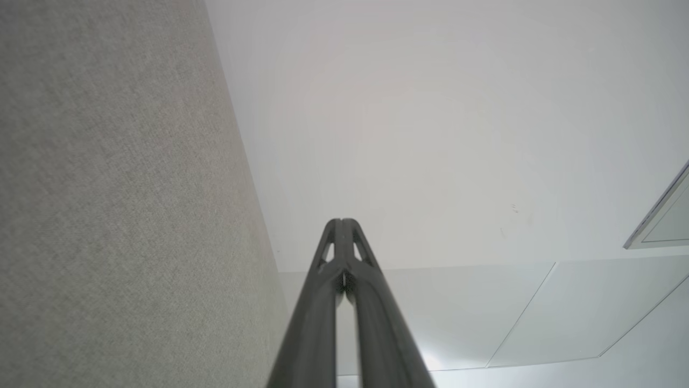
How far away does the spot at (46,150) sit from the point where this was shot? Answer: approximately 118 millimeters
